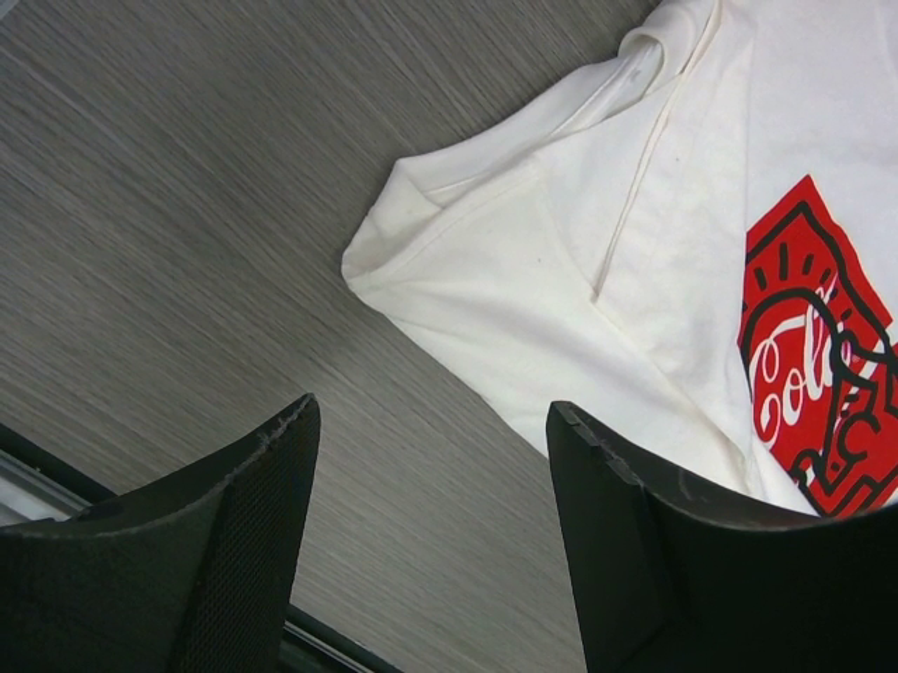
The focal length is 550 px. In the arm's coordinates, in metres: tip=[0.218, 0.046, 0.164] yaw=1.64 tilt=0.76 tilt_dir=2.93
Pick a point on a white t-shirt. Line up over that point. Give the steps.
White t-shirt: pixel (559, 253)
Spot straight below the gripper: (367, 331)
Error right in the image ≈ 0.109 m
Error up in the image ≈ 0.042 m
Image right, in the arm's axes = (cos(yaw), sin(yaw)) = (cos(1.64), sin(1.64)) = (-0.069, 0.998)
Image up, in the arm's axes = (-sin(yaw), cos(yaw)) = (-0.998, -0.069)
Move = error right × image right + error up × image up = 0.109 × (-0.069, 0.998) + 0.042 × (-0.998, -0.069) = (-0.049, 0.106) m
New position = tip + move = (0.218, 0.046) + (-0.049, 0.106) = (0.169, 0.152) m
Distance to move = √((-0.049)² + 0.106²) = 0.117 m
Lined up before the move (within 0.02 m)? 0.117 ≥ 0.02, so no
